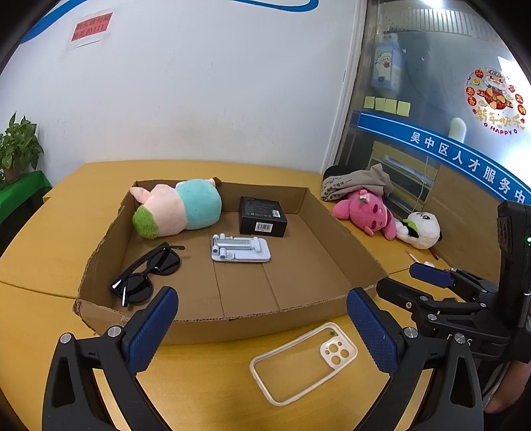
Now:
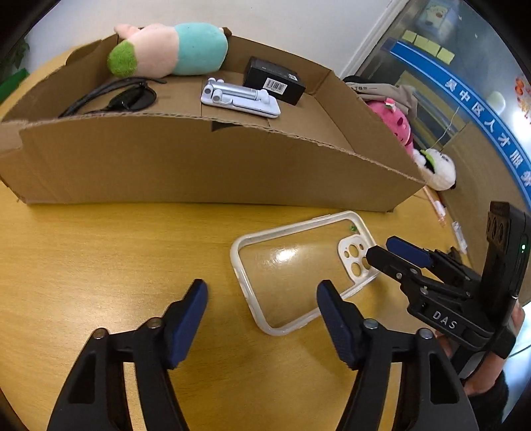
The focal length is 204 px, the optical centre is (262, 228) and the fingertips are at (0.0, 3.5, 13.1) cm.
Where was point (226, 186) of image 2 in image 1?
[241, 334]
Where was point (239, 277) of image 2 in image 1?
[256, 379]
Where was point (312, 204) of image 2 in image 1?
[301, 325]
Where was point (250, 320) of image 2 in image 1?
[263, 400]
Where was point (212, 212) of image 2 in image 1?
[235, 345]
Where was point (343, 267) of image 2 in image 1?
[324, 361]
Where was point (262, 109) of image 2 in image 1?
[257, 258]
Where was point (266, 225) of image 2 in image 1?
[271, 347]
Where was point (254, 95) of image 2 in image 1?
[249, 246]
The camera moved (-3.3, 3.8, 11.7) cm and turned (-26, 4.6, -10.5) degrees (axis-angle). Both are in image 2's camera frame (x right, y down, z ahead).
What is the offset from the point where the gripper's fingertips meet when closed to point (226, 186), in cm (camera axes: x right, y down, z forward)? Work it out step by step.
Same point in image 1: (241, 334)
Lens distortion: too large to triangulate
Depth ~ 13.5 cm
Right of the camera ~ -2.5 cm
Down from the camera ~ -2.9 cm
Offset = (right, down, depth) - fingertips = (-2.5, -2.9, 13.5) - (0.0, 3.5, 13.1) = (-2.5, -6.4, 0.4) cm
Is that point where the fingertips would close? no
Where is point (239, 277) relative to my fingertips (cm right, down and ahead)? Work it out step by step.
Same point in image 1: (256, 379)
Lens distortion: too large to triangulate
Depth ~ 13.1 cm
Right of the camera = (x - centre x) * depth / focal length = (239 - 262) * 13.1 / 204 = -1.5 cm
Down from the camera = (y - centre y) * depth / focal length = (277 - 228) * 13.1 / 204 = 3.1 cm
Offset = (right, down, depth) - fingertips = (-1.5, 3.1, 13.1) - (0.0, 3.5, 13.1) = (-1.5, -0.4, 0.0) cm
Is that point where the fingertips would close? yes
